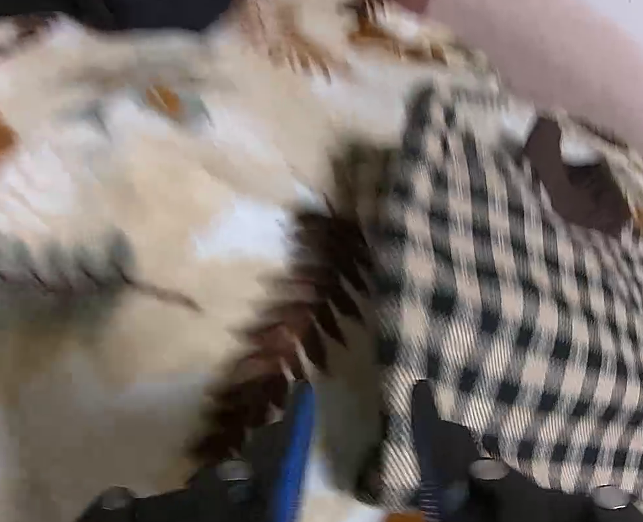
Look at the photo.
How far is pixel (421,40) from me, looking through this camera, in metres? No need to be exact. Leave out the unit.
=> 0.47
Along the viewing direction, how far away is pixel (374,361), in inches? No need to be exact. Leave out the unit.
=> 8
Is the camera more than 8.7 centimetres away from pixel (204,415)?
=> yep
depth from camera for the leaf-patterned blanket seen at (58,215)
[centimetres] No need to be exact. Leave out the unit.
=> 18
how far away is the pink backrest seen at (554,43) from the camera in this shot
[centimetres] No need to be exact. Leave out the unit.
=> 49
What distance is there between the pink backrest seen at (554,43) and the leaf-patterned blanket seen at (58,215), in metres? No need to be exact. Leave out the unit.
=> 0.66
